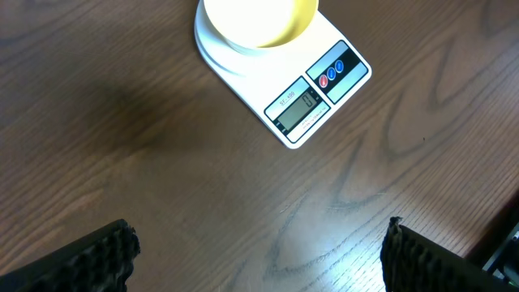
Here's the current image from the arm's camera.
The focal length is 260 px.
Input: The blue button seen at column 339, row 65 is on the left or the right of the end effector?
Output: right
Input: Along the gripper's pointing direction, how far is the fingertip plane from the scale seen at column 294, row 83?
Output: 254 millimetres
Input: Which way to the scale from the tool tip, left or right?
Output: right
Input: How much more must the gripper move forward for its fingers to be level with the blue button seen at column 339, row 65?
Output: 274 millimetres
Input: To point my fingers straight at the blue button seen at column 339, row 65, up or down in my image?
Output: up
